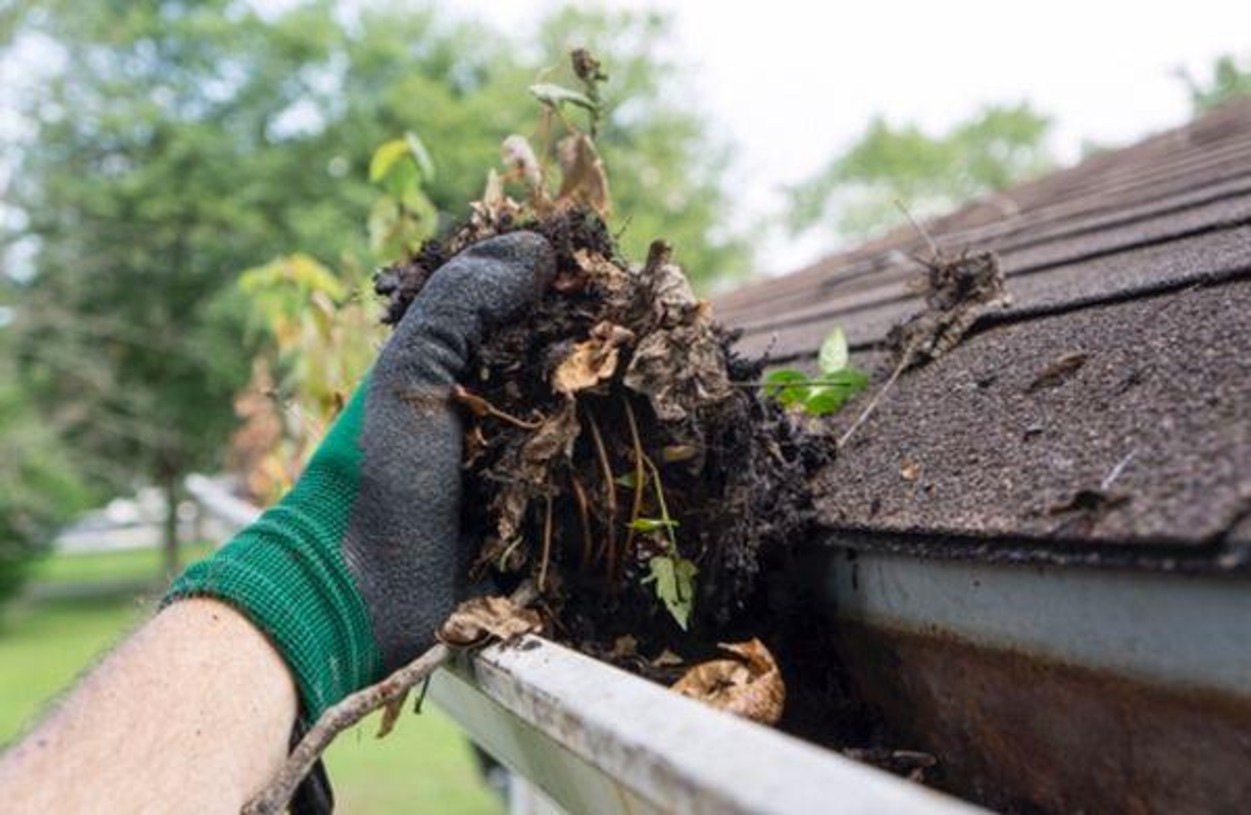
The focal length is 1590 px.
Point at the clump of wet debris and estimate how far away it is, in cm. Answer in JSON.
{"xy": [651, 453], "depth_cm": 58.2}
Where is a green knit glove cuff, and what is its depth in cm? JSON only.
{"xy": [303, 574], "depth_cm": 56.9}
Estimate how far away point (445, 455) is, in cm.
58.5
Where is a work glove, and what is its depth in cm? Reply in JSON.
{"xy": [380, 495], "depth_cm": 58.1}
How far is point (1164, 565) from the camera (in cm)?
43.4
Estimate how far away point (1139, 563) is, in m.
0.440
